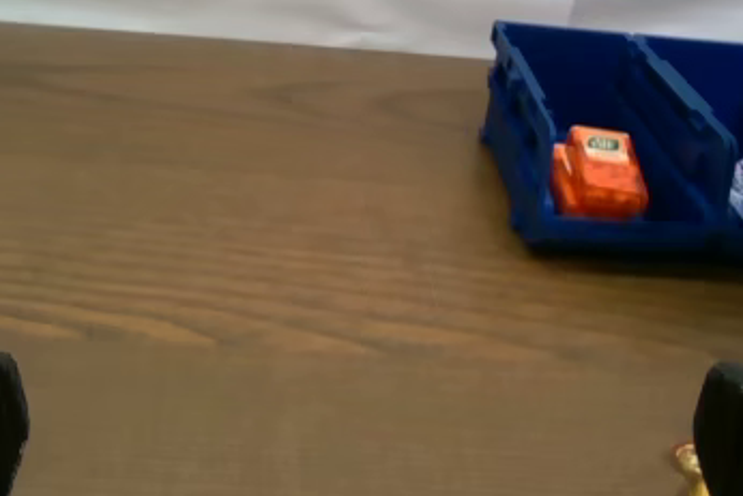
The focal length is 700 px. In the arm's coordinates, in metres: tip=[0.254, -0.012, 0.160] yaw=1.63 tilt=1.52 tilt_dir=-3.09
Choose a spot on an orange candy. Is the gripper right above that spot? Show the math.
Orange candy: pixel (600, 170)
Spot straight below the gripper: below the image
Error right in the image ≈ 0.140 m
Error up in the image ≈ 0.276 m
Image right, in the arm's axes = (cos(yaw), sin(yaw)) = (cos(1.63), sin(1.63)) = (-0.059, 0.998)
Image up, in the arm's axes = (-sin(yaw), cos(yaw)) = (-0.998, -0.059)
Move = error right · image right + error up · image up = 0.140 · (-0.059, 0.998) + 0.276 · (-0.998, -0.059) = (-0.284, 0.123) m
Target = tip + move = (0.254, -0.012) + (-0.284, 0.123) = (-0.030, 0.111) m
Distance to move = √((-0.284)² + 0.123²) = 0.309 m
Lined up (within 0.02 m)? 0.309 ≥ 0.02, so no
